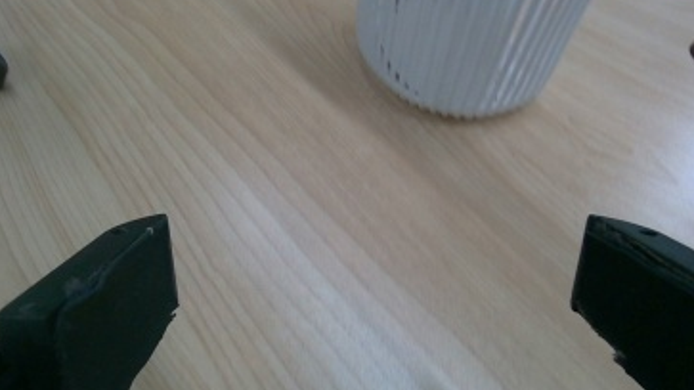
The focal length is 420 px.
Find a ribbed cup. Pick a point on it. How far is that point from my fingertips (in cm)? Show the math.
Where the fingertips would meet: at (368, 228), depth ≈ 11.2 cm
Ribbed cup: at (471, 41), depth ≈ 19.2 cm
Ahead = object depth − fingertip depth = 19.2 − 11.2 = 8.0 cm
Right of the fingertips ≈ 5.4 cm
Down from the fingertips ≈ -8.2 cm
Straight-line distance = √(ahead² + right² + down²) = √(8.0² + 5.4² + (-8.2)²) = 12.7 cm
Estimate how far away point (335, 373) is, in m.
0.155
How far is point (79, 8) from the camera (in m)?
0.300
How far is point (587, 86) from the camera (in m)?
0.255
